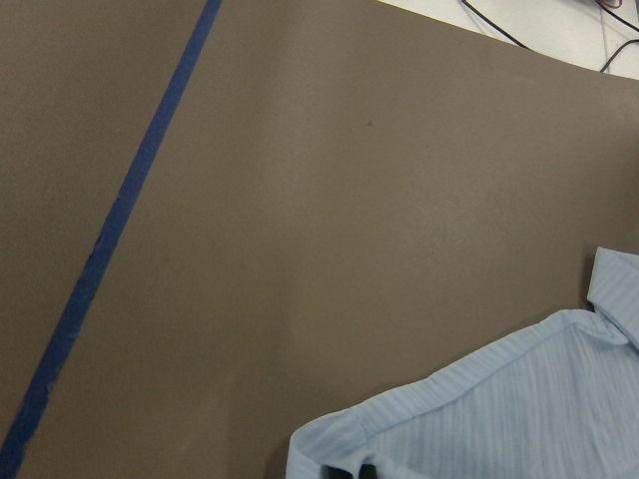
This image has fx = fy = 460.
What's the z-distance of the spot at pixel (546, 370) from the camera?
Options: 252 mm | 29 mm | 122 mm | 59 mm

252 mm

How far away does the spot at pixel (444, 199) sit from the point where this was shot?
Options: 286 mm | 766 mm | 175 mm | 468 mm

286 mm

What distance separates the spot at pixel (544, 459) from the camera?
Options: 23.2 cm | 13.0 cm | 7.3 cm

23.2 cm

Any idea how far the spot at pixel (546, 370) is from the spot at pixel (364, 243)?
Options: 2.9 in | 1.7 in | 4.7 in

4.7 in

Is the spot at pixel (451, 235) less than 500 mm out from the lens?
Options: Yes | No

Yes

